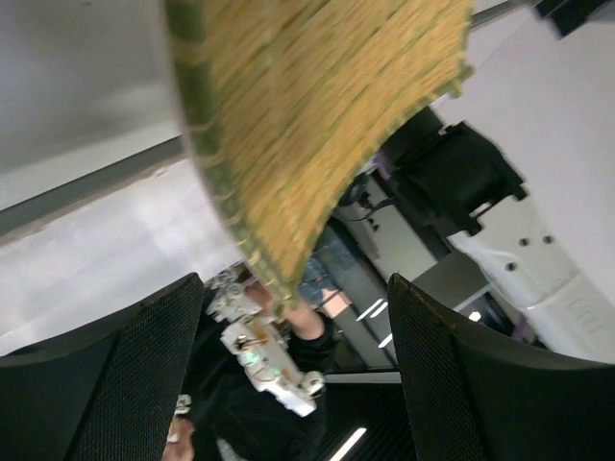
1. Please tell me the depth of the surface at (582, 217) as seen from the camera. Report lengths in inches.
about 22.0 inches
2. The surface at (282, 353) closer than 70 inches to the lens? Yes or no?
yes
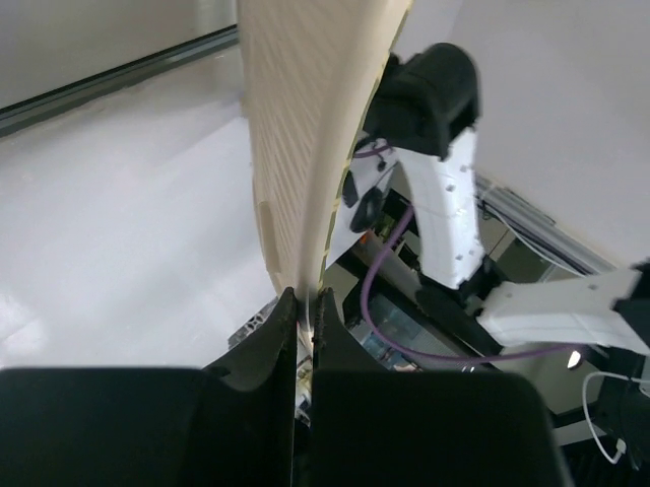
3. Please tell me the depth of the surface at (511, 197) as seen from the camera. Report lengths in inches.
about 26.0 inches
4. The surface at (467, 338) closer than 28 inches to the lens? Yes or no?
yes
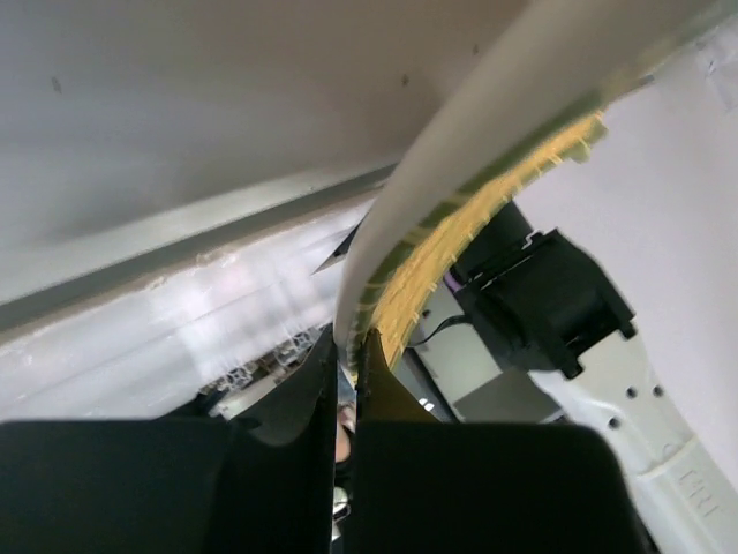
5. Please tell me the depth of the surface at (655, 171) as seen from the camera. Report lengths in inches.
about 19.6 inches
6. The surface at (377, 406) closer than 5 inches to the lens? Yes or no?
yes
